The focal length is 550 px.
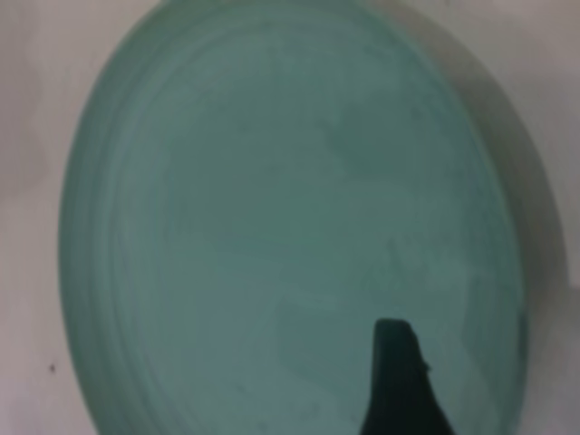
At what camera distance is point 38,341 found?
1.037 feet

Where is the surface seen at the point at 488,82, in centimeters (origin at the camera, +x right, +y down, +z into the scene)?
(5.4, -3.8, 14.9)

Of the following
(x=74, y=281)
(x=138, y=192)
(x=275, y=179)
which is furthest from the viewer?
(x=74, y=281)

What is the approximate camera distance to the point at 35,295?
1.034 ft

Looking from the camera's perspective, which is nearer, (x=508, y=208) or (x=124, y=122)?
(x=508, y=208)

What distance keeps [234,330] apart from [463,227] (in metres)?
0.10

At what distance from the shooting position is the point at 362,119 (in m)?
0.17

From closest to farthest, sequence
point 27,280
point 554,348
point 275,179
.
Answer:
1. point 554,348
2. point 275,179
3. point 27,280

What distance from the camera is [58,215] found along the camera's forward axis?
11.36 inches

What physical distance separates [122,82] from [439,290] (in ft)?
0.56

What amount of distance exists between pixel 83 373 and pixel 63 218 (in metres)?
0.08

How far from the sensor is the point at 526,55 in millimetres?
142

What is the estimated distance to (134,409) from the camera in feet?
0.83

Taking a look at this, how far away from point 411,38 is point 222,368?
0.14 metres

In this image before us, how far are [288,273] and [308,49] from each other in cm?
7.7

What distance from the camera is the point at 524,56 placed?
0.468 ft

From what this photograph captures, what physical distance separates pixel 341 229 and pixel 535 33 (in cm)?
7.8

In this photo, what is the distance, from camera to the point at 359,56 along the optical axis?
6.80 inches

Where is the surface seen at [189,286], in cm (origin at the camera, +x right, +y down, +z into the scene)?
(-3.9, 2.7, 22.8)

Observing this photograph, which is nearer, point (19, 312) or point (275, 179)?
point (275, 179)

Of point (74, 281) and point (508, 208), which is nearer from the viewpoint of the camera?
point (508, 208)

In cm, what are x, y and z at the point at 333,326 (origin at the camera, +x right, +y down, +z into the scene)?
(1.6, 3.5, 18.4)

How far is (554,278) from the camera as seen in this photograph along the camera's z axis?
0.464 ft
